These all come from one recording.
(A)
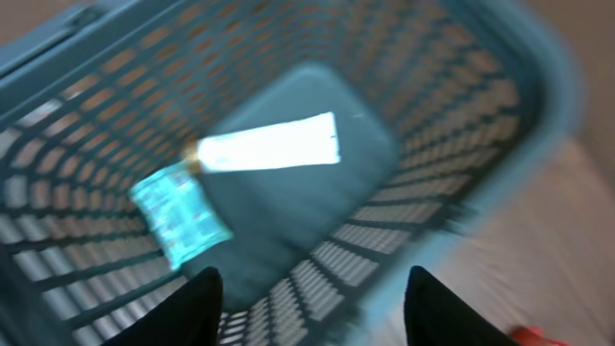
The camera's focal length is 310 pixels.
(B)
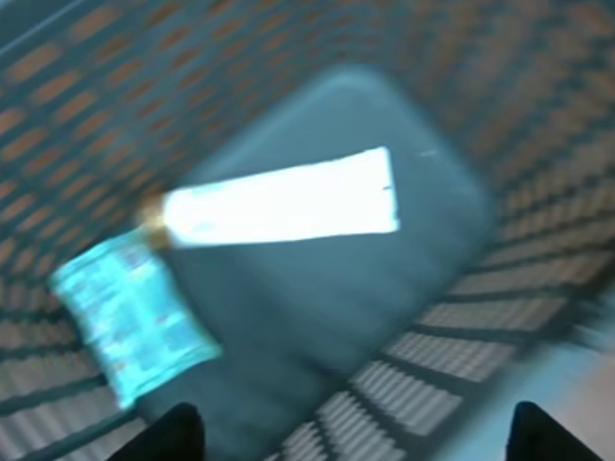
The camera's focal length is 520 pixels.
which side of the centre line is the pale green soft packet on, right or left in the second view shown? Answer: left
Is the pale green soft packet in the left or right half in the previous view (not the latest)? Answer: left
